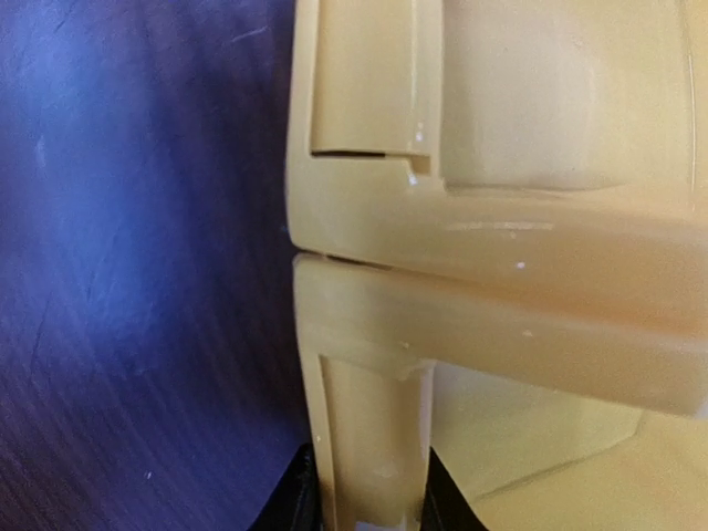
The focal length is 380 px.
Query: Along the optical axis, what's the offset from pixel x=394, y=444 to pixel x=207, y=355? (in mm) Roughly is fine.
Result: 22
Query: How far does the camera sit from pixel x=261, y=267? (in mm) Roughly is fine.
Result: 90
Query: Can you tell how far pixel x=282, y=342 is from the camera? (in mm) Roughly is fine.
Result: 96
Query: does the camera sit more than 200 mm from pixel x=310, y=465
Result: nope
Query: Estimate the real-world distance between pixel x=229, y=375 and pixel x=261, y=267. (in mm) Roughly is fine.
Result: 32
